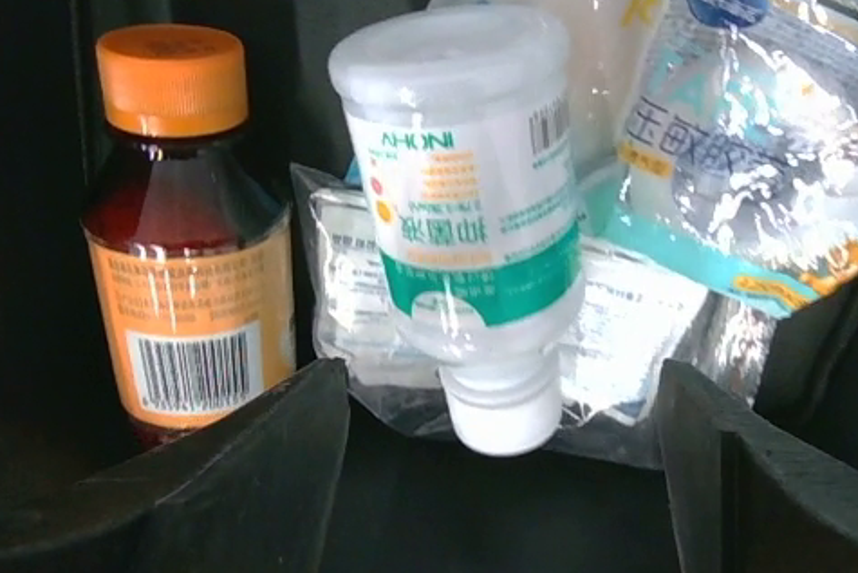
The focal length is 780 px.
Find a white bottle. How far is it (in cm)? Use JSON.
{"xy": [450, 73], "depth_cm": 13.3}
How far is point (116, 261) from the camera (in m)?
0.163
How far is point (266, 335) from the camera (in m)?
0.184
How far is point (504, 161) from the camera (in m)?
0.141
